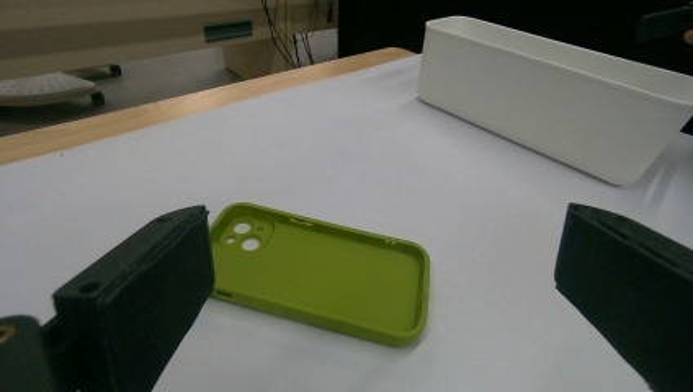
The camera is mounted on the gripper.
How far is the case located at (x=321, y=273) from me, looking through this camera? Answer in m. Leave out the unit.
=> 0.236
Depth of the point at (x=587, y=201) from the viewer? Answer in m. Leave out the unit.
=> 0.330
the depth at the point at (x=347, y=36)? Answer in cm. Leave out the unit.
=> 149.0
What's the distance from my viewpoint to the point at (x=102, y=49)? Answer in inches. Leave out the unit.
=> 47.0
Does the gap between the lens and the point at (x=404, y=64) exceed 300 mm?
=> Yes
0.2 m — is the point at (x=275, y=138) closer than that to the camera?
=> No
